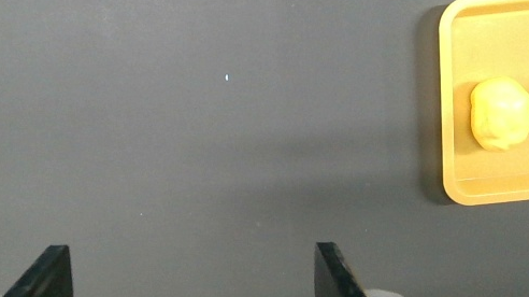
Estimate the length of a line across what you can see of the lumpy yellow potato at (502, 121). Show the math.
Physical span: about 9.1 cm
Opposite edges: (502, 76), (502, 150)
Apparent span = 150 - 76 = 74 px
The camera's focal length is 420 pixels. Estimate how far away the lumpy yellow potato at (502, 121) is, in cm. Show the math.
Depth = focal length * physical span / apparent span = 420 * 9.1 / 74 = 51.6 cm
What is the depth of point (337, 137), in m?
0.551
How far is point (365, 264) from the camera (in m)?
0.578
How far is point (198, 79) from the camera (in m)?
0.541
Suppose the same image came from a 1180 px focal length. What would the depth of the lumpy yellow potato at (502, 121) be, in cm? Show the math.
Depth = focal length * physical span / apparent span = 1180 * 9.1 / 74 = 145.1 cm
